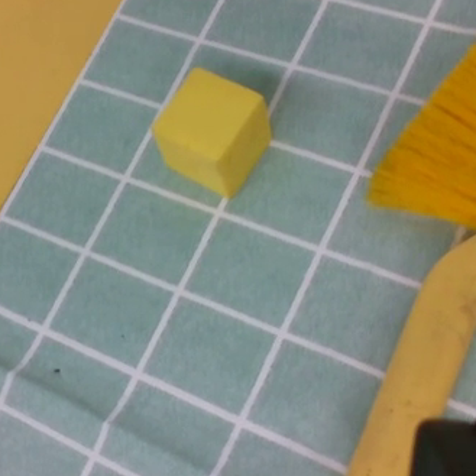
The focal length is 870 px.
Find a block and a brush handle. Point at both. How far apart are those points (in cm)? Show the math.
Block: at (214, 129), depth ≈ 35.2 cm
Brush handle: at (421, 362), depth ≈ 31.5 cm
Difference in the image plane ≈ 11.4 cm
Depth difference = 35.2 - 31.5 = 3.7 cm
Distance = sqrt(difference in the image plane^2 + depth difference^2) = sqrt(11.4^2 + 3.7^2) = 12.0 cm
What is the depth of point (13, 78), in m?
0.426
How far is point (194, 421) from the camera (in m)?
0.344
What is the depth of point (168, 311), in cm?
36.4
